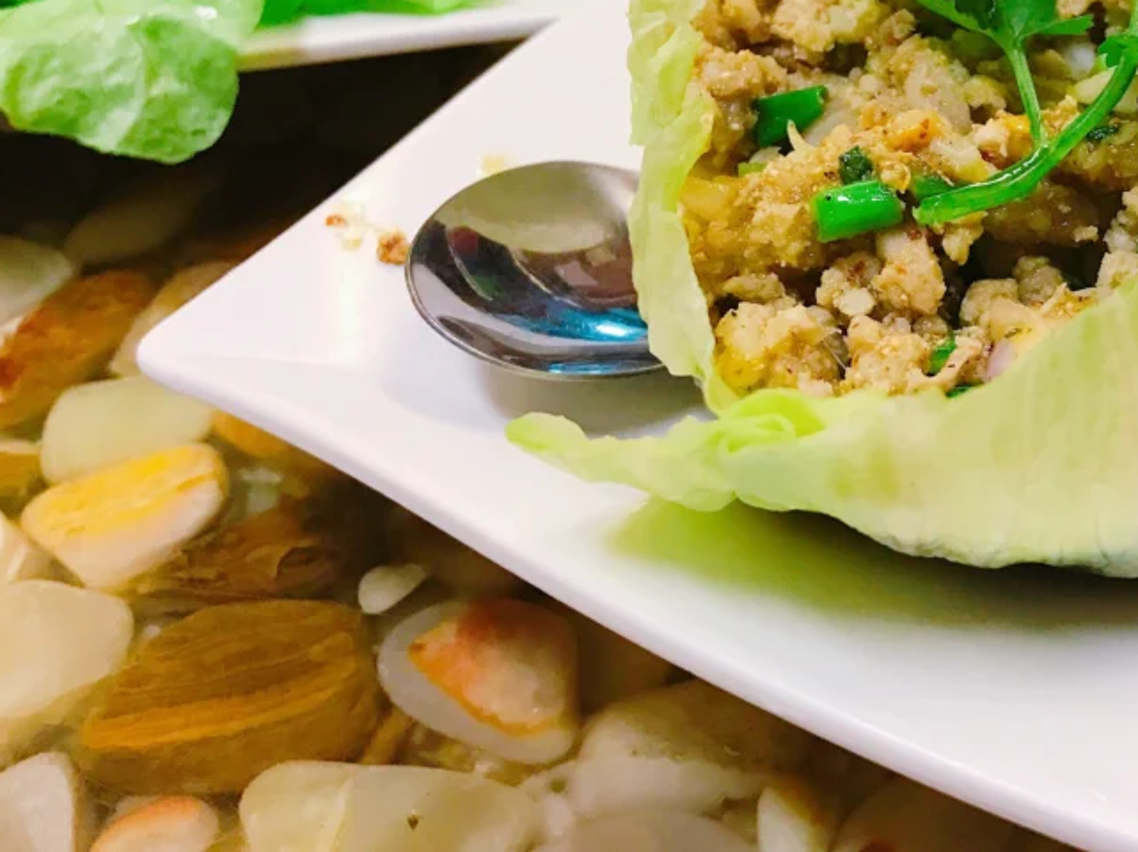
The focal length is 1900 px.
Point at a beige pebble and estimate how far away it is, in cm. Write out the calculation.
Location: (235, 700)
Edge pixels: (75, 751), (370, 652)
Span in the image = sqrt((370 - 75)**2 + (751 - 652)**2) = 311 px
True span ~ 3.3 cm
Depth = focal length * true span / span in the image = 1900 * 3.3 / 311 = 20.2 cm
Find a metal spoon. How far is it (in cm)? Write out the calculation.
Location: (535, 272)
Edge pixels: (425, 224), (647, 323)
Span in the image = sqrt((647 - 425)**2 + (323 - 224)**2) = 243 px
True span ~ 2.9 cm
Depth = focal length * true span / span in the image = 1900 * 2.9 / 243 = 22.7 cm
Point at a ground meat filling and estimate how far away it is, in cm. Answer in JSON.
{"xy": [1112, 176], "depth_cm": 20.6}
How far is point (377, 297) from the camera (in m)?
0.225
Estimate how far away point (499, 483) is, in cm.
19.5
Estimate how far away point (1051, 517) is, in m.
0.180
